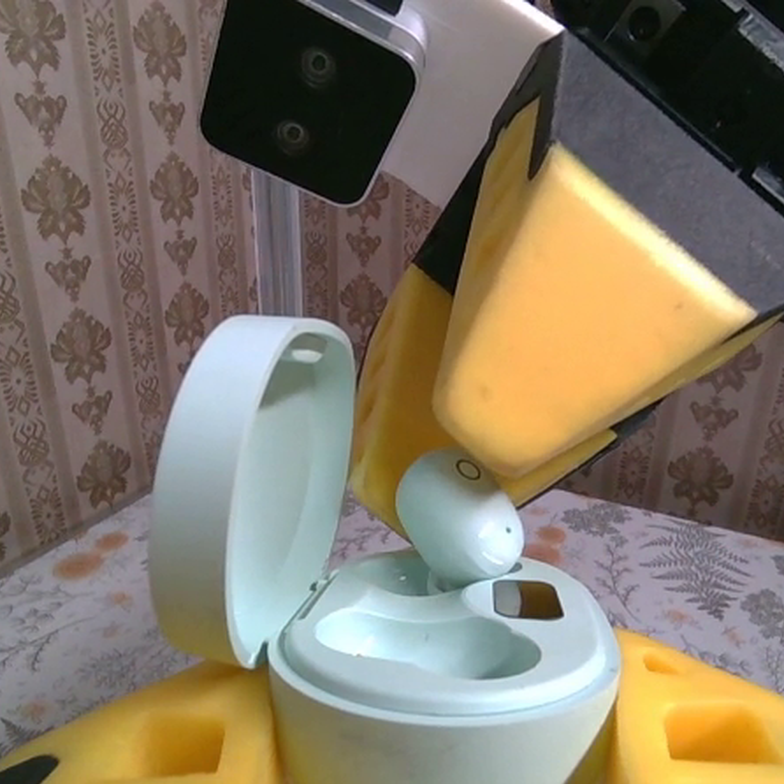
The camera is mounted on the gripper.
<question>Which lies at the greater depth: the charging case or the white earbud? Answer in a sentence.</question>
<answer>Checking the charging case against the white earbud, the farther from the camera turns out to be the white earbud.</answer>
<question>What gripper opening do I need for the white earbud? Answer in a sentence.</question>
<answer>Measured across, the white earbud comes to 0.014 m.</answer>
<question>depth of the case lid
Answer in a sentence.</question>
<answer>The range from the camera to the case lid is 0.062 m.</answer>
